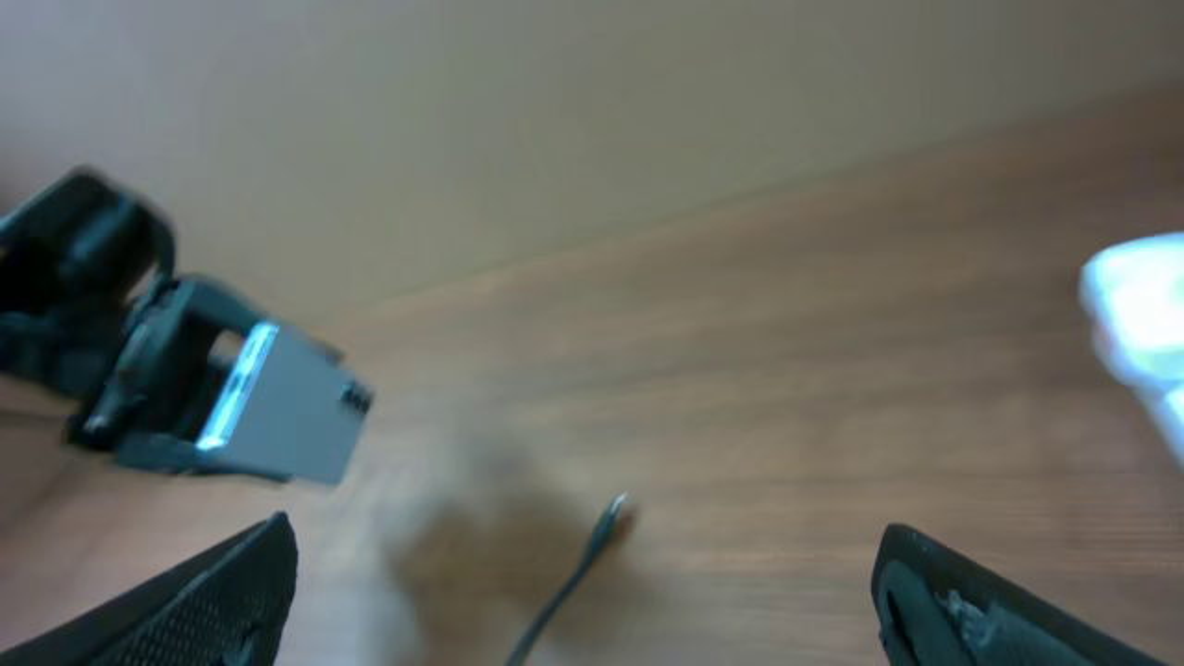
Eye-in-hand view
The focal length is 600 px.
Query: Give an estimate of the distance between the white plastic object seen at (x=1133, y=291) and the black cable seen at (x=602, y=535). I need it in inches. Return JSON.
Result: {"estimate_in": 11.6}
